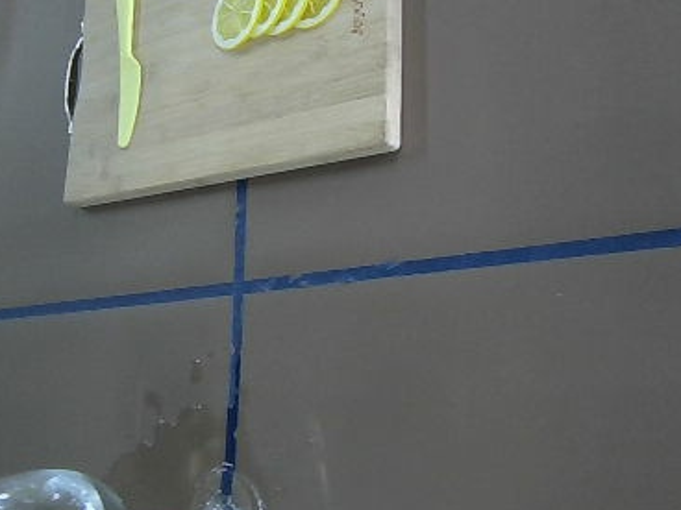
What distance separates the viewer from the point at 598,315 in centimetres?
47.7

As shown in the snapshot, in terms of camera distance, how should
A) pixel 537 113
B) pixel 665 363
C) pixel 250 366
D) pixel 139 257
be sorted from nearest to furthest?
pixel 665 363 < pixel 537 113 < pixel 250 366 < pixel 139 257

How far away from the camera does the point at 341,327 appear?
0.578 m

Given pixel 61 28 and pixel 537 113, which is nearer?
pixel 537 113

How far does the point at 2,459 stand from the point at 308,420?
324mm

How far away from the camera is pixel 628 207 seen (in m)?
0.477

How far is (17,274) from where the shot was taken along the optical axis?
2.613 feet

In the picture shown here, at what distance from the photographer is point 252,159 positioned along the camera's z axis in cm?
63.2

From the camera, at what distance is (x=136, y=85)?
28.31 inches

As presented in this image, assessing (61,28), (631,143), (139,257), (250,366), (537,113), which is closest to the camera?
(631,143)

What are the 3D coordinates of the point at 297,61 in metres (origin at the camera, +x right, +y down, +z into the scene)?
(-0.032, -0.142, 0.623)

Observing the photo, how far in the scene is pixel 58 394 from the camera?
73.4 centimetres

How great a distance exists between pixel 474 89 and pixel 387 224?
0.349 ft

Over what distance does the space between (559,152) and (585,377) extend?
0.442 feet

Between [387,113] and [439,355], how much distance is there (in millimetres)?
164

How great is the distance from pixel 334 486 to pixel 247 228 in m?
0.200

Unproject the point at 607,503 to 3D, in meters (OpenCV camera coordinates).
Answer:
(0.143, 0.133, 0.458)

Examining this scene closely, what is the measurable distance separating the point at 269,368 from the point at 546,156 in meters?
0.244

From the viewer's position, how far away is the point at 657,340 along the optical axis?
45.5 cm

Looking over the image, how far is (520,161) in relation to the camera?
0.521 meters

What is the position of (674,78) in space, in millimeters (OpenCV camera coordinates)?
(191, -101, 473)

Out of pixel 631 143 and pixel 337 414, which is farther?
pixel 337 414

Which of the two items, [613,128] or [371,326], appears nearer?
[613,128]
